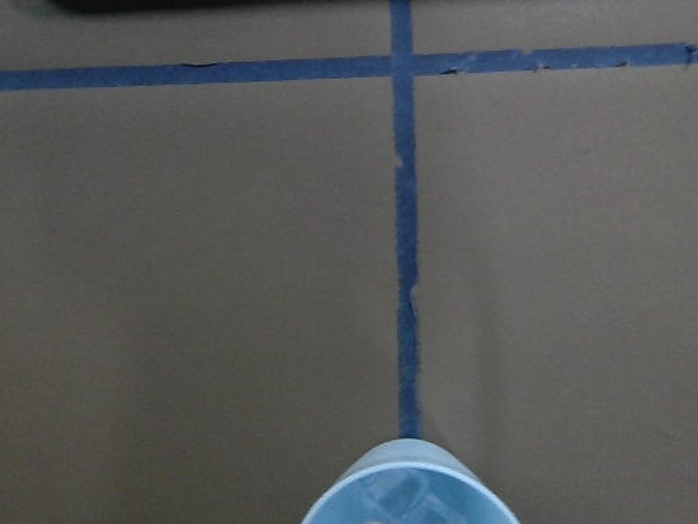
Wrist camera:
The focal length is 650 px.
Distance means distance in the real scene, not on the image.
Tell me the distance between pixel (358,266) and pixel (603,328). No need to be exact.
roughly 11 centimetres
what is distance of pixel (664,516) to the camera
No need to be exact.
roughly 27 centimetres
I want to know how far pixel (603,328) is from the camera. No need to be exact.
roughly 28 centimetres
Can you tell how far pixel (672,191) is from the camera? No need to be exact.
roughly 28 centimetres
depth from camera for pixel (351,127)
No need to be exact.
roughly 29 centimetres
Pixel (358,266) is how far from the camera? No need to be exact.
roughly 29 centimetres
Range to pixel (488,451)? No need to be exact.
roughly 28 centimetres
Work out how far pixel (294,232) is from the camera's viewpoint. No need to be exact.
roughly 29 centimetres
